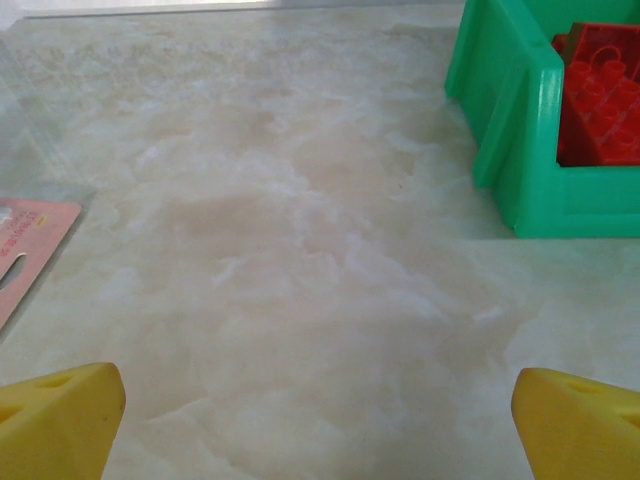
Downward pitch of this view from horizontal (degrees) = 51
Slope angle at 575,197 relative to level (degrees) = 45
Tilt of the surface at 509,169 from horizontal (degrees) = 83
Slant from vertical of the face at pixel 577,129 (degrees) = 5
